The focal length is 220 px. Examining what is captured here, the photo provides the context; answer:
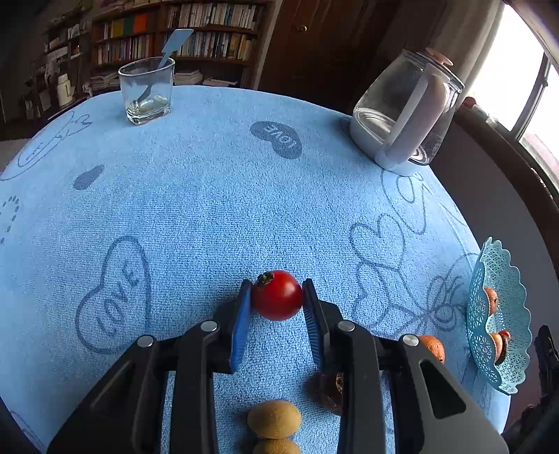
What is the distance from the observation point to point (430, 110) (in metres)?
0.154

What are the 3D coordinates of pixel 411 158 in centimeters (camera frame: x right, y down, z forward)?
(19.3, -10.3, 25.4)

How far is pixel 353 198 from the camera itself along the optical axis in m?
0.208

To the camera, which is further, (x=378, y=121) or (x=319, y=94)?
(x=319, y=94)

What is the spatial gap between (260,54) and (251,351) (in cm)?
178.6

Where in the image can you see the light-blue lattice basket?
[498,314]

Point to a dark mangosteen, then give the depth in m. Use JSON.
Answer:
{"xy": [330, 388], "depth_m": 0.094}

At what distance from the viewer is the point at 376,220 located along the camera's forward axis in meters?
0.198

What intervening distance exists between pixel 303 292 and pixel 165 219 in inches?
4.26

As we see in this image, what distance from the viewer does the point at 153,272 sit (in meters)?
0.120

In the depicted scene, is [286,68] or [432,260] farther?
[286,68]

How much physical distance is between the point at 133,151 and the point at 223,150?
0.096m

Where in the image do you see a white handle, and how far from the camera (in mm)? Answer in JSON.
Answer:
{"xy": [405, 115], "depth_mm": 191}

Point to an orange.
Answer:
(433, 347)

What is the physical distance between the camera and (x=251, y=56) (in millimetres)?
1179

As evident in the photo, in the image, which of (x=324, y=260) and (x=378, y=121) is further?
(x=378, y=121)

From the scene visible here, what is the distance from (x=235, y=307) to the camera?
8.9cm

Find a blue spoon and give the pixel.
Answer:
[176,41]

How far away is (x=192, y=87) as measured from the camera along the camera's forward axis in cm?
28.0

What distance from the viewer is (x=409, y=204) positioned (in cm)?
23.5

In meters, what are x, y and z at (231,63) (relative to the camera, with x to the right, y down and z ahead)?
(-0.348, -1.280, 1.255)

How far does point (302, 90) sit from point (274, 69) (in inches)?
11.98

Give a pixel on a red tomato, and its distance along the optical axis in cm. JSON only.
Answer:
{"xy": [276, 295], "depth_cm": 11.1}
